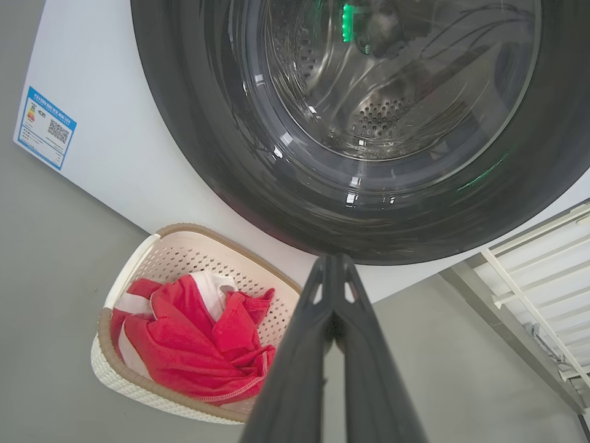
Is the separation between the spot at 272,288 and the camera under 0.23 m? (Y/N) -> N
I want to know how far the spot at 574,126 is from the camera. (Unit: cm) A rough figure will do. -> 26
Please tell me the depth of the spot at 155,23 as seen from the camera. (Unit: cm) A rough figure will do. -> 31
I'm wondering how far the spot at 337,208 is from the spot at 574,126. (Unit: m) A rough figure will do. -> 0.28
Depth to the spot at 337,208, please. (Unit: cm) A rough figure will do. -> 41
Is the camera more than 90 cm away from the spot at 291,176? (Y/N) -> N
